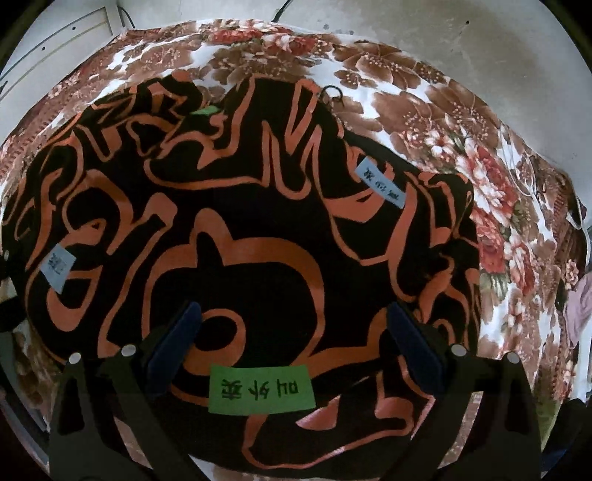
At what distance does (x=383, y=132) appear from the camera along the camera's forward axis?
316mm

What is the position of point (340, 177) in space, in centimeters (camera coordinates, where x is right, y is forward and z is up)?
(3.1, 15.5, 4.4)

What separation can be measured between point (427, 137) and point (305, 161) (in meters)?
0.318

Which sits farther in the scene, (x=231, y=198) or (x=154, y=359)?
(x=231, y=198)

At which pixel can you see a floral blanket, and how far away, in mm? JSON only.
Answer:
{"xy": [437, 122], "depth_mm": 335}

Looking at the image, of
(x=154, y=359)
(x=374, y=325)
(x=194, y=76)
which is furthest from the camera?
(x=194, y=76)

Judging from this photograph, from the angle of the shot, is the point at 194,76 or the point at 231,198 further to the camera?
the point at 194,76

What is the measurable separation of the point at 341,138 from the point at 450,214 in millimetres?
116

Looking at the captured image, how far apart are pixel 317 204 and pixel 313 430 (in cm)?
13.1

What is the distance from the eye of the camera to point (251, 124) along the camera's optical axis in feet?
0.449

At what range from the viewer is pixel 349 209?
148 mm

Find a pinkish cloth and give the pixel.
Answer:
[581, 311]

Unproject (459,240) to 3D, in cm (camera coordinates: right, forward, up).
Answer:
(14.8, 16.8, -0.1)

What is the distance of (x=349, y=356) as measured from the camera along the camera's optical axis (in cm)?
11.1

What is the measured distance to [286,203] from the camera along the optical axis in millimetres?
130

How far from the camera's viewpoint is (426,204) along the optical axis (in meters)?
0.172

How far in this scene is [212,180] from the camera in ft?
0.409

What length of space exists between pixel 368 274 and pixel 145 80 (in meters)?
0.510

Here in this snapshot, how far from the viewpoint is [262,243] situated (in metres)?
0.123
